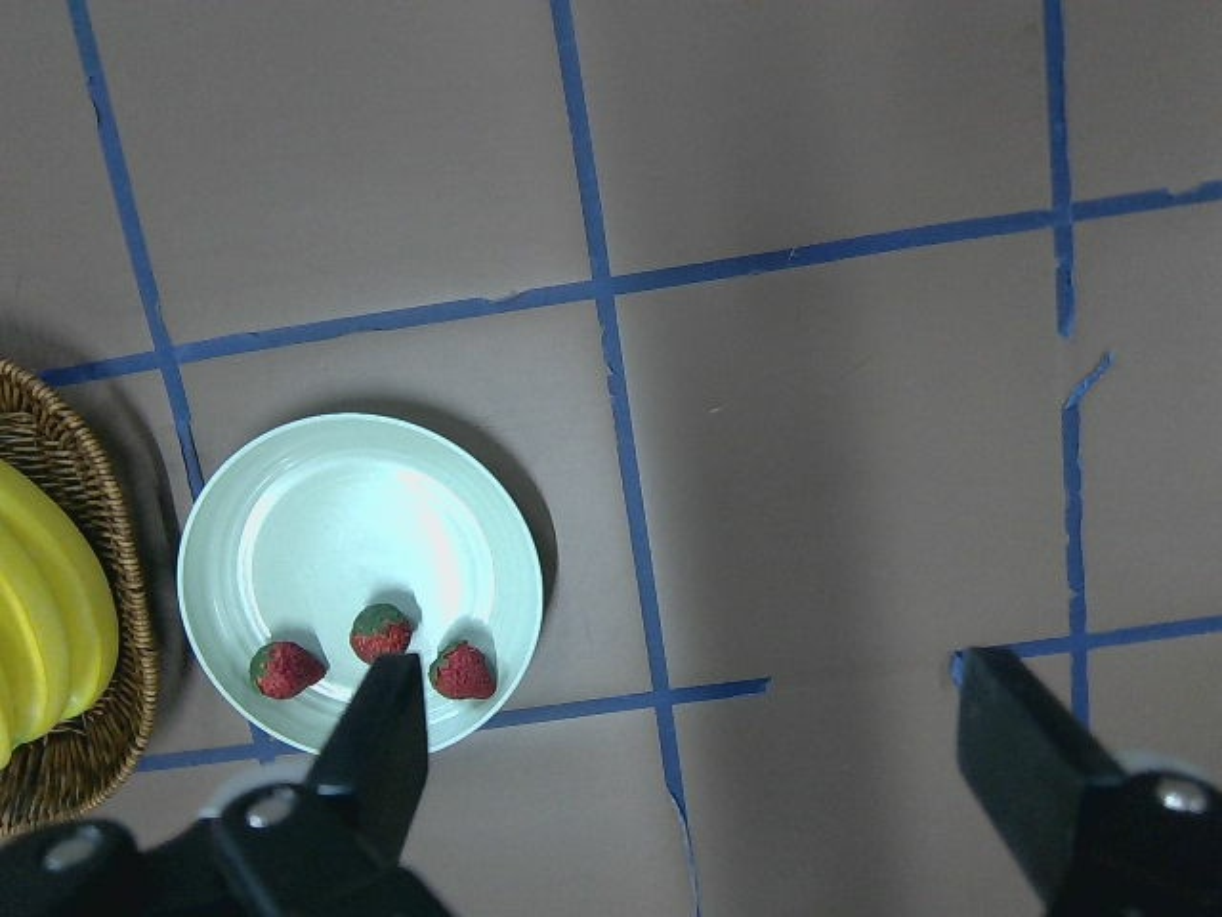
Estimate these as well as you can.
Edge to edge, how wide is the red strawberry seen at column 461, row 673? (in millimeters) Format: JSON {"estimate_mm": 35}
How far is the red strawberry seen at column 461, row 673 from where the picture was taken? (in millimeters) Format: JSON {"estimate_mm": 478}
